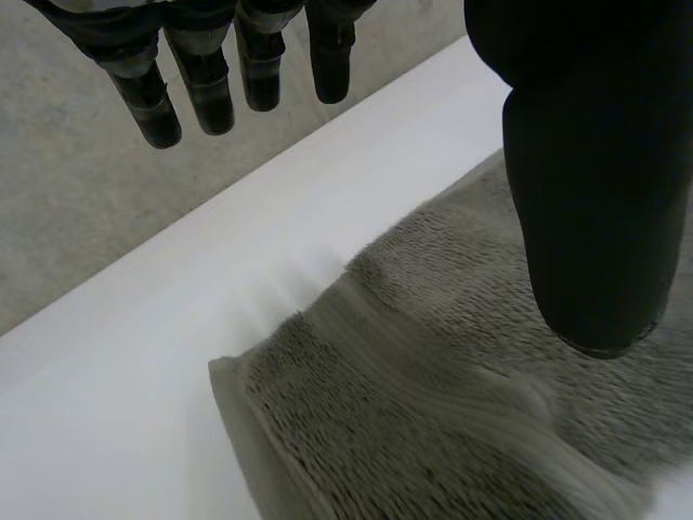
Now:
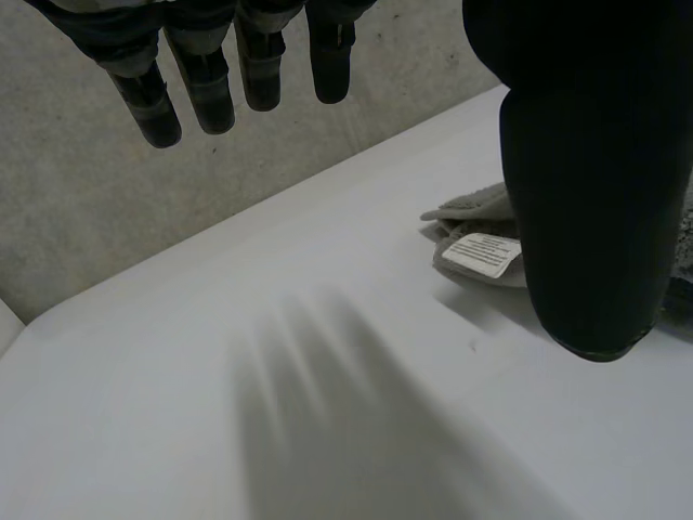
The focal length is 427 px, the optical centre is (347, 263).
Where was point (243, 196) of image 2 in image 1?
[199, 188]
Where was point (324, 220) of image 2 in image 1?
[308, 217]
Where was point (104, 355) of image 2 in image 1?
[52, 433]
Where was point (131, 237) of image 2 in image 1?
[68, 253]
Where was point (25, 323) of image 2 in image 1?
out of view
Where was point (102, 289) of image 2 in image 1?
[41, 322]
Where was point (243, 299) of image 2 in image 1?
[225, 341]
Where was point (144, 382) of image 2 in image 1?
[111, 486]
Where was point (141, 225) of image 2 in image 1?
[78, 237]
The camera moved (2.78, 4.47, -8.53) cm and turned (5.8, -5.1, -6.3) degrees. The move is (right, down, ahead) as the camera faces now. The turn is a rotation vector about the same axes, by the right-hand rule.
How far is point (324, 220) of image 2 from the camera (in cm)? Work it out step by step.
Same point in image 1: (308, 217)
Lens distortion: small
Without the rotation = (308, 217) rotated by (-5.8, 5.1, 6.3) degrees = (349, 259)
Disparity in y = 259 - 220 = 39 px
Pixels from centre = 259 - 263 = -4 px
Depth = (focal length × move down - pixels from centre × move ahead) / disparity = (427 × 4.47 - (-4) × (-8.53)) / 39 = (1908.69 - 34.12) / 39 = 1874.57 / 39 = 48.1 cm
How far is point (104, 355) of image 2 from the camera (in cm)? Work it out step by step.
Same point in image 1: (52, 433)
Lens distortion: small
Without the rotation = (52, 433) rotated by (-5.8, 5.1, 6.3) degrees = (76, 442)
Disparity in y = 442 - 355 = 87 px
Pixels from centre = 442 - 263 = 179 px
Depth = (focal length × move down - pixels from centre × move ahead) / disparity = (427 × 4.47 - 179 × (-8.53)) / 87 = (1908.69 - (-1526.87)) / 87 = 3435.56 / 87 = 39.5 cm
